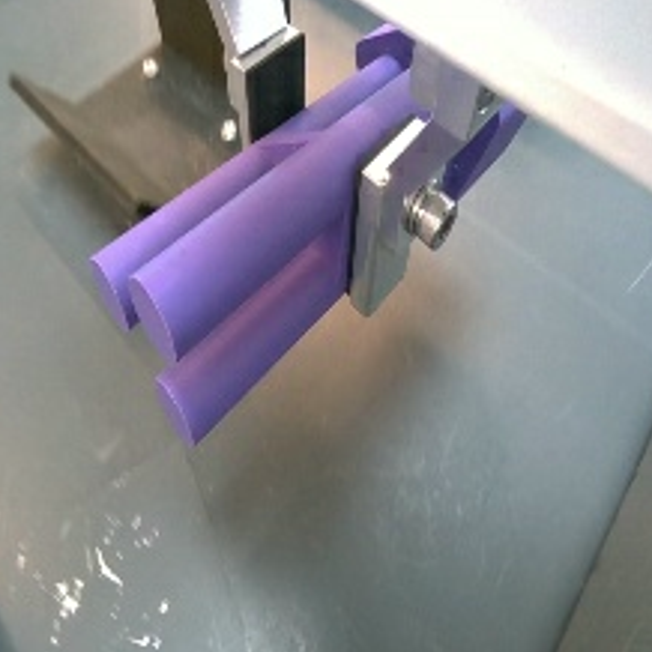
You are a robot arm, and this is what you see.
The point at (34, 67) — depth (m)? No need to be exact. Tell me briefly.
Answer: 0.31 m, roughly.
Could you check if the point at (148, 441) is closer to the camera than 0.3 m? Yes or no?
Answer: Yes.
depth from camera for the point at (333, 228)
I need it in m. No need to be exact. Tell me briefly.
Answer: Somewhere near 0.12 m.
